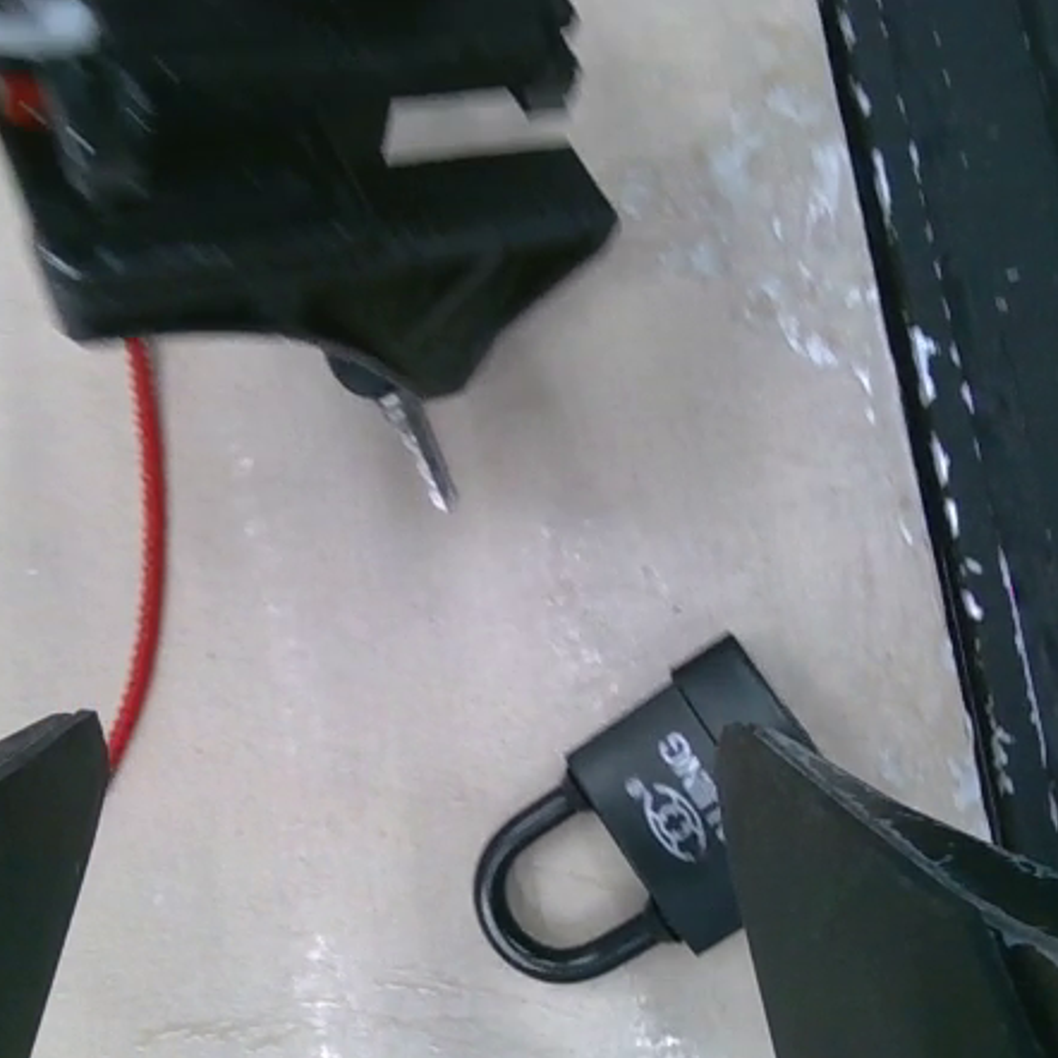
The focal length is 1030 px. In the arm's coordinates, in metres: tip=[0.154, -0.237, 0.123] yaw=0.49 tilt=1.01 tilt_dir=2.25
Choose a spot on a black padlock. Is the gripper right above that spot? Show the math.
Black padlock: at (637, 771)
Going straight down, the gripper lands at: (554, 734)
Gap right in the picture ≈ 0.022 m
Gap up in the picture ≈ -0.007 m
Picture right, in the arm's axes = (cos(yaw), sin(yaw)) = (cos(0.49), sin(0.49)) = (0.882, 0.471)
Picture up, in the arm's axes = (-sin(yaw), cos(yaw)) = (-0.471, 0.882)
Move = gap right × picture right + gap up × picture up = 0.022 × (0.882, 0.471) + (-0.007) × (-0.471, 0.882) = (0.023, 0.004) m
Goal = tip + move = (0.154, -0.237) + (0.023, 0.004) = (0.177, -0.233) m
Distance to move = √(0.023² + 0.004²) = 0.023 m
Lined up (within 0.02 m)? 0.023 ≥ 0.02, so no
